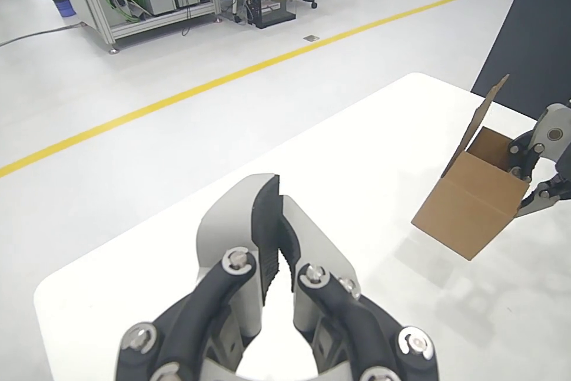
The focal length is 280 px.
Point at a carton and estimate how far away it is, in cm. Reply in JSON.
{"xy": [467, 204], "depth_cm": 30.0}
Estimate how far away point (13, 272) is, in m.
1.147
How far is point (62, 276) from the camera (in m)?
0.413
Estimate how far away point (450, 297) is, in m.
0.373
